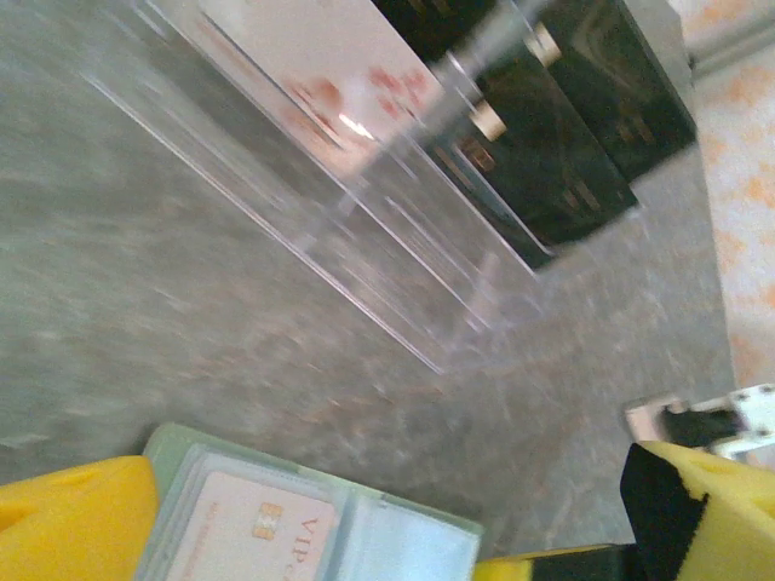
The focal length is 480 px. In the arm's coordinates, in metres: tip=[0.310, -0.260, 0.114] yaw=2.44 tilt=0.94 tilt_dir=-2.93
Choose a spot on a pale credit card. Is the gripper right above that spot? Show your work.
Pale credit card: at (251, 529)
Where the gripper would land: (213, 442)
Gap right in the picture ≈ 0.013 m
Gap up in the picture ≈ -0.029 m
Picture right, in the arm's axes = (cos(yaw), sin(yaw)) = (cos(2.44), sin(2.44)) = (-0.764, 0.645)
Picture up, in the arm's axes = (-sin(yaw), cos(yaw)) = (-0.645, -0.764)
Move = gap right × picture right + gap up × picture up = 0.013 × (-0.764, 0.645) + (-0.029) × (-0.645, -0.764) = (0.009, 0.031) m
Target = tip + move = (0.310, -0.260) + (0.009, 0.031) = (0.319, -0.229) m
Length of the move = √(0.009² + 0.031²) = 0.032 m
Lined up (within 0.02 m)? 0.032 ≥ 0.02, so no
